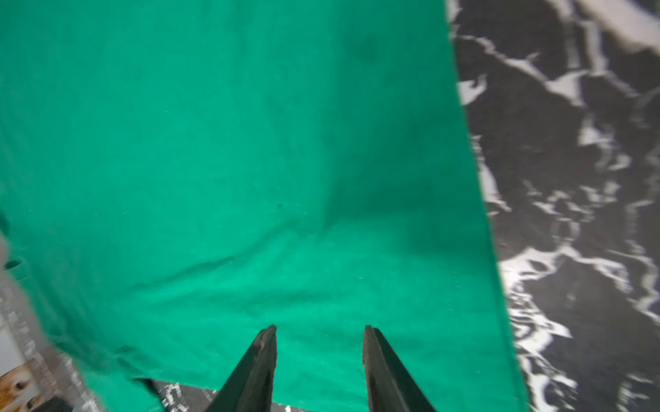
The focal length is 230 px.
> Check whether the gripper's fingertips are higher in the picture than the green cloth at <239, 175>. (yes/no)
No.
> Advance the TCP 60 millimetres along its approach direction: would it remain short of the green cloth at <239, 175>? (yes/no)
Yes.
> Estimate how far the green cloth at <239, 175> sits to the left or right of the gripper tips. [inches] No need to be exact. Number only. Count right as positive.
-2
